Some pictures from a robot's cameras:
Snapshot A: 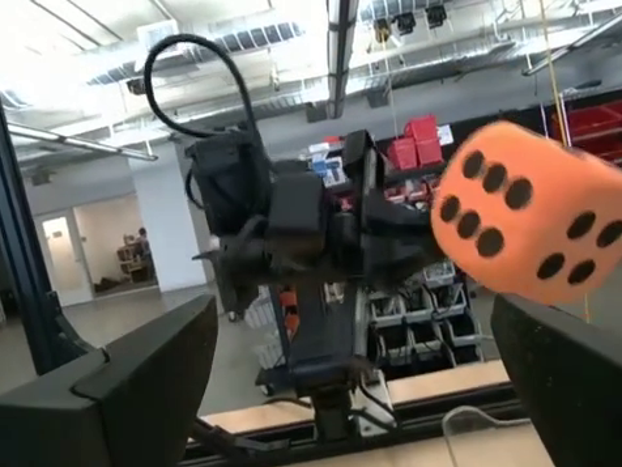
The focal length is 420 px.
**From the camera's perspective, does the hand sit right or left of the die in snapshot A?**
left

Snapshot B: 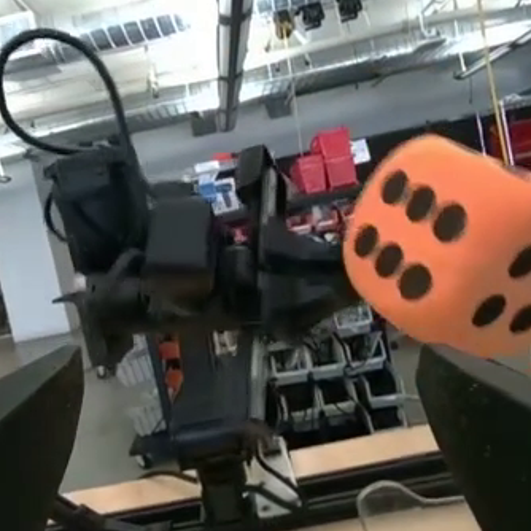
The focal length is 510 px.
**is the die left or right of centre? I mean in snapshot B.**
right

